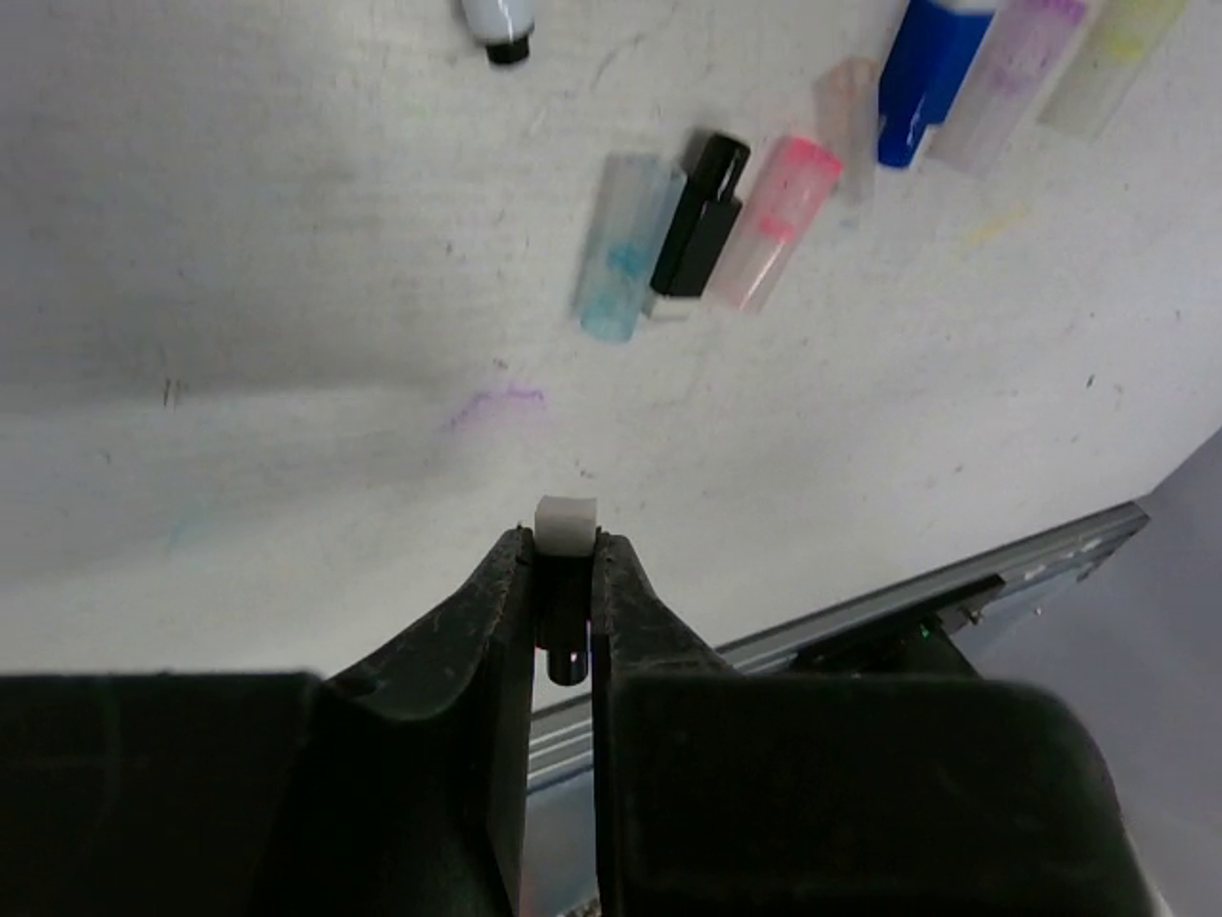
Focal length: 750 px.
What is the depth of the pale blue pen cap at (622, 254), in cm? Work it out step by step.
Actual size ~ 4.2 cm
Edge pixels: (598, 337), (651, 155)
Size in the image = sqrt((651 - 598)**2 + (337 - 155)**2) = 190 px
Distance from the camera = focal length * actual size / size in the image = 750 * 4.2 / 190 = 16.6 cm
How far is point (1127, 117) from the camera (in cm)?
21.1
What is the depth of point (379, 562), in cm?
20.4
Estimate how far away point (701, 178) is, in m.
0.150
